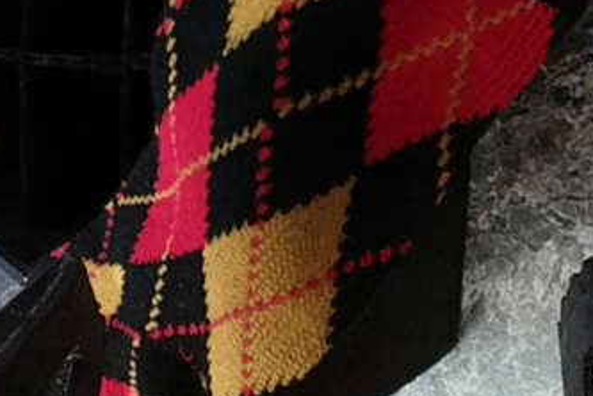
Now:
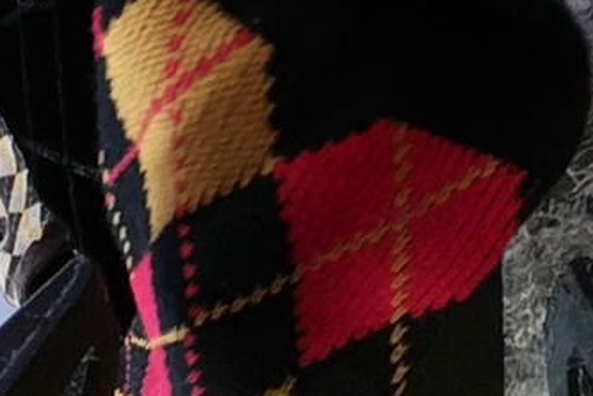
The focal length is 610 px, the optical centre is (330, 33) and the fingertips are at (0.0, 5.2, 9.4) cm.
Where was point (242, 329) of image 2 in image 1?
[322, 122]
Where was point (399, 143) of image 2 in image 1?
out of view
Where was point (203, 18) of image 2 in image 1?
out of view
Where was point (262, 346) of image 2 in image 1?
[333, 144]
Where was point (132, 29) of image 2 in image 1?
out of view
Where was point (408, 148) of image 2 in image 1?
out of view
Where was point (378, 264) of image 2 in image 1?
[444, 70]
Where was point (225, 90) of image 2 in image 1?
out of view
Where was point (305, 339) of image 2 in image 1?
[371, 138]
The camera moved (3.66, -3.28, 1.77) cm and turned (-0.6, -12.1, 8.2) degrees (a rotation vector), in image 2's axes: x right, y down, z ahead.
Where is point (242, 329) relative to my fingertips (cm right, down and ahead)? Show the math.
In image 1: (322, 122)
Lens distortion: large, but it mostly cancels out here
Without the rotation = (322, 122) rotated by (0.6, 12.1, -8.2) degrees = (465, 108)
Parallax in x = 465 - 242 = 223 px
Pixels from centre = 465 - 330 = 135 px
Depth = (focal length × move right - pixels from centre × move ahead) / parallax = (610 × 3.66 - 135 × 1.77) / 223 = (2232.6 - 238.95) / 223 = 1993.65 / 223 = 8.9 cm
Right of the camera ≈ -1.4 cm
Down from the camera ≈ 4.7 cm
From the fingertips = (right, down, depth) - fingertips = (-1.4, 4.7, 8.9) - (0.0, 5.2, 9.4) = (-1.4, -0.5, -0.5) cm
Between the fingers? yes
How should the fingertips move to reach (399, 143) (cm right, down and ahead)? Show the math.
In image 1: out of view, so can't triangulate
Depth by eye ≈ 8.3 cm
Right of the camera = (x - centre x) × depth / focal length = (399 - 330) × 8.3 / 610 = 0.9 cm
Down from the camera = (y - centre y) × depth / focal length = (143 - 33) × 8.3 / 610 = 1.5 cm
From the fingertips = (right, down, depth) - fingertips = (0.9, 1.5, 8.3) - (0.0, 5.2, 9.4) = (0.9, -3.7, -1.1) cm
Between the fingers? no
